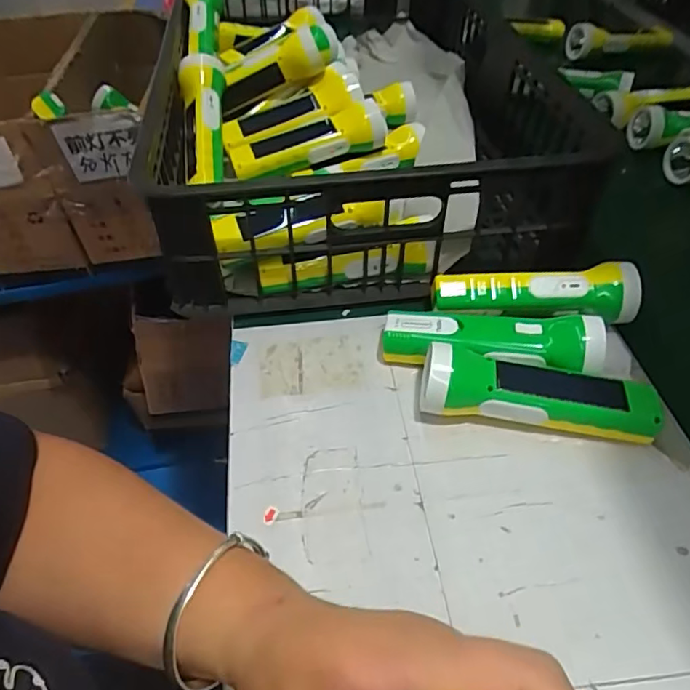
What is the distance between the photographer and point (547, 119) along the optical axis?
2.960 feet

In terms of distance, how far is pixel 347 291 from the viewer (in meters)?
0.52

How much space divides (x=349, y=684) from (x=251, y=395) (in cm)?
28.7

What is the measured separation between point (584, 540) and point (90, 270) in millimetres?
765

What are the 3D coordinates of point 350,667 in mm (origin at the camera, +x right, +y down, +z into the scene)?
(2, 103, 184)

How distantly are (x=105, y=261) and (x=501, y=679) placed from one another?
81.8 centimetres

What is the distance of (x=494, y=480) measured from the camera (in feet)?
1.30

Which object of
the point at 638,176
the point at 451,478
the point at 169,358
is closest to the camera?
the point at 451,478

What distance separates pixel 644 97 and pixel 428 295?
0.41 m

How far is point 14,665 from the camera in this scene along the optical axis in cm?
19.6

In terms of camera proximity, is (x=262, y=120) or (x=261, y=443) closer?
(x=261, y=443)

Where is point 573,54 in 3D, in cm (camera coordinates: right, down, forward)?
(34.5, -43.9, 84.0)

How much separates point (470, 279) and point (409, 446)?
153 millimetres

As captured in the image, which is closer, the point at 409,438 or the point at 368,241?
the point at 409,438

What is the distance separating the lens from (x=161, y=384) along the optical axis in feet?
3.29

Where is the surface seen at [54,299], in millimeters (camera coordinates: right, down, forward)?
(-467, -74, 893)

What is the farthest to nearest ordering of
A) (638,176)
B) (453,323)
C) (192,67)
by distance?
(638,176) → (192,67) → (453,323)

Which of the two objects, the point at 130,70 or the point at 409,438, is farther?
the point at 130,70

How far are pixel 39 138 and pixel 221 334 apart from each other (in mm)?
383

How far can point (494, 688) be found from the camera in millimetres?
169

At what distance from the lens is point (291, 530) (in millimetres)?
380

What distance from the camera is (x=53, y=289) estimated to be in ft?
2.85

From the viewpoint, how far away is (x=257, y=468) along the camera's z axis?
16.04 inches
